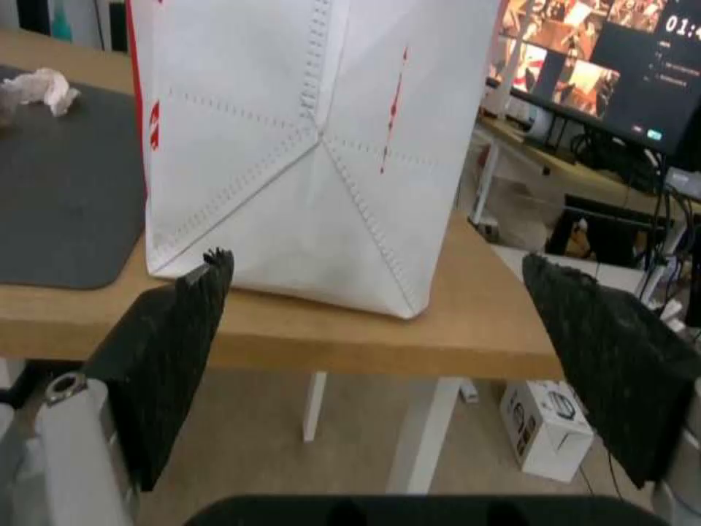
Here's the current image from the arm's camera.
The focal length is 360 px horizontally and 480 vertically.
**How far is the point at x=236, y=416 away from the point at x=215, y=464?
a. 562 mm
b. 282 mm
c. 71 mm
d. 141 mm**
d. 141 mm

**How far is the point at x=546, y=460 away from the point at x=418, y=213?
a. 1410 mm
b. 800 mm**
a. 1410 mm

**How far is the point at x=285, y=88 away from the point at x=128, y=137?
a. 300 mm
b. 167 mm**
a. 300 mm

**For the point at x=546, y=460 and the point at x=128, y=137, which is farther from the camera?
a. the point at x=128, y=137
b. the point at x=546, y=460**
b. the point at x=546, y=460

